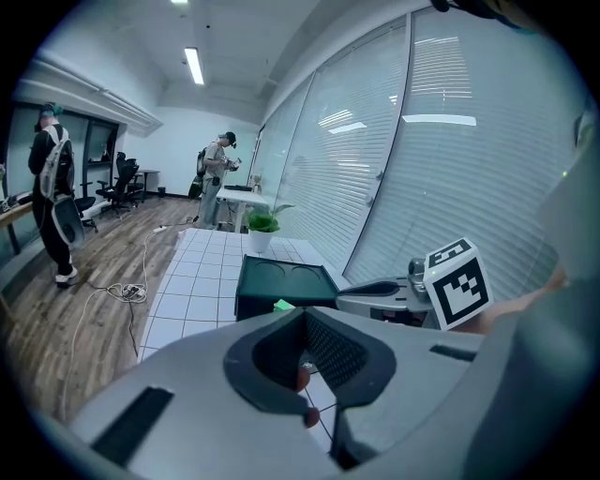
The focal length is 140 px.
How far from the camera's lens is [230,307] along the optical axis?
0.940 feet

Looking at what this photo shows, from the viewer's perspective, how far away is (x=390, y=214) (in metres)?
0.46

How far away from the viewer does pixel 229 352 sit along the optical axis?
0.04 meters

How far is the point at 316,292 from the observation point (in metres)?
0.33

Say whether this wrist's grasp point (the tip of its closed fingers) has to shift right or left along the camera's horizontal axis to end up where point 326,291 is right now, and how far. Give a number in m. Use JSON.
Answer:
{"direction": "right", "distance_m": 0.056}

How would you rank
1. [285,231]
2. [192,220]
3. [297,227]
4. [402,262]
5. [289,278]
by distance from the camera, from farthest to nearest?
[192,220] → [285,231] → [297,227] → [402,262] → [289,278]

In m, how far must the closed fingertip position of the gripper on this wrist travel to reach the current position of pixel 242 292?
0.20

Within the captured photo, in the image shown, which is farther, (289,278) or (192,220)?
(192,220)

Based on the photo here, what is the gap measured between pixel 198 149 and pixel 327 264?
4.31 metres

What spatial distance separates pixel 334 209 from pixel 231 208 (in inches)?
88.52

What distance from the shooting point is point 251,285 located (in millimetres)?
288

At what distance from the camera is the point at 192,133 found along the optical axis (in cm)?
259.6

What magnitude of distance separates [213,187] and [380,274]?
2.29 metres

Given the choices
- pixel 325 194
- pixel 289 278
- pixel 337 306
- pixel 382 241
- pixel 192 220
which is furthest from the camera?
pixel 192 220

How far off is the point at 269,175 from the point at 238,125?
2.86 meters

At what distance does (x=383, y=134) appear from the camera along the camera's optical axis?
452mm

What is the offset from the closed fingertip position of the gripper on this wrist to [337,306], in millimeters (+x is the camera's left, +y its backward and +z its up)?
(-45, -84, -46)

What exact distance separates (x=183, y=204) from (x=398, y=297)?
4121 mm

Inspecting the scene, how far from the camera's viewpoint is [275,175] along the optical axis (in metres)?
1.57

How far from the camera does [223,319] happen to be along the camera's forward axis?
0.26m

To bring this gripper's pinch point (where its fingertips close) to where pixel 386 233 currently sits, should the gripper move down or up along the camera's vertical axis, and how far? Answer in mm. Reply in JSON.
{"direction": "up", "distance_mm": 71}

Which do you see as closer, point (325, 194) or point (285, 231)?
point (325, 194)

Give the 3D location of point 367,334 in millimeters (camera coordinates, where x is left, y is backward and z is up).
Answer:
(-33, -60, -48)

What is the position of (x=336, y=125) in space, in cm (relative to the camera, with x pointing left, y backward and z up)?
(-20.9, -71.4, 69.3)

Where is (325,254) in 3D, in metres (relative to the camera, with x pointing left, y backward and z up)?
(-0.126, -0.727, -0.082)

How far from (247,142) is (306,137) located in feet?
10.84

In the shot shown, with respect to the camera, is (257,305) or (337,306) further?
(257,305)
